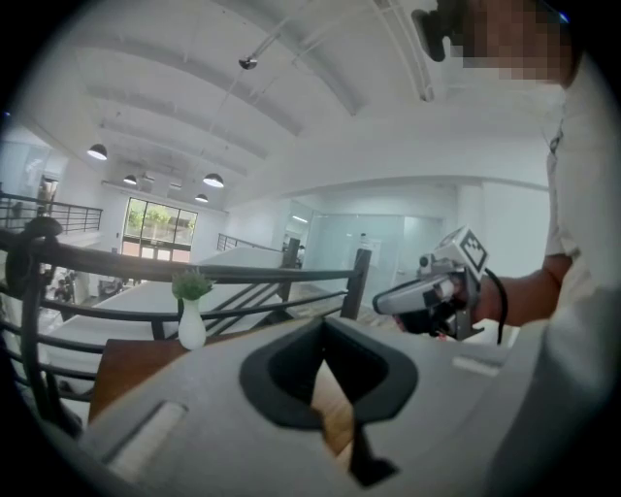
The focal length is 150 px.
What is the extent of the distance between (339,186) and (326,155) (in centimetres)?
67.1

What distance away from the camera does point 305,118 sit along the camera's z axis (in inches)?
98.09

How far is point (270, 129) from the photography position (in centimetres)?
275.5

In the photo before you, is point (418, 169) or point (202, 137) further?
point (202, 137)

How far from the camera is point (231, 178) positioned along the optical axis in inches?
182.23

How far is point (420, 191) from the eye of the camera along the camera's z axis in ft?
9.710

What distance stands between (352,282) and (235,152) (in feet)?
14.965

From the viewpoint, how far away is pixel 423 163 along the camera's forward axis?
131.2cm

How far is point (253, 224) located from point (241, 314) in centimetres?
383.5

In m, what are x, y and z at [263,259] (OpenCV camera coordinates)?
(-0.945, 0.242, 2.371)

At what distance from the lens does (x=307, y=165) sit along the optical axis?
2.547m

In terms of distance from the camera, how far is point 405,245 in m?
3.141

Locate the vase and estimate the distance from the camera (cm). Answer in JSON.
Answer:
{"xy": [191, 324], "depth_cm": 37.7}

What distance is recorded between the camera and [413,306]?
0.158m

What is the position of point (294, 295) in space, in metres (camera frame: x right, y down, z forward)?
(-0.575, 1.160, 3.246)

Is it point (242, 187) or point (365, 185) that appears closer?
point (365, 185)

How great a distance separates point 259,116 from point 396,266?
4517 mm

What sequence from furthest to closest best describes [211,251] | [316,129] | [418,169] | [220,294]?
[211,251], [316,129], [220,294], [418,169]
